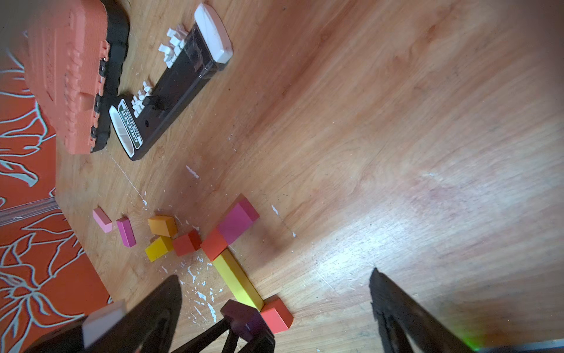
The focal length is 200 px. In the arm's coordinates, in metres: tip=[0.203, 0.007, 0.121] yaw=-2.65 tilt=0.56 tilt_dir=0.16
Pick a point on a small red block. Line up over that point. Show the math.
Small red block: at (186, 243)
Where the gripper would land: (337, 199)
Offset right in the image ~ -0.229 m
Offset up in the image ~ -0.121 m
Image right, in the arm's axes = (cos(yaw), sin(yaw)) = (cos(-2.65), sin(-2.65)) = (-0.882, -0.472)
Image up, in the arm's axes = (-sin(yaw), cos(yaw)) = (0.472, -0.882)
Move = offset right * image right + offset up * image up = -0.229 * (-0.882, -0.472) + (-0.121) * (0.472, -0.882) = (0.145, 0.215) m
New position = tip + move = (0.203, 0.007) + (0.145, 0.215) = (0.348, 0.222) m
Length of the move = sqrt(0.145**2 + 0.215**2) = 0.259 m
Lined up already (within 0.02 m)? 0.259 >= 0.02, so no
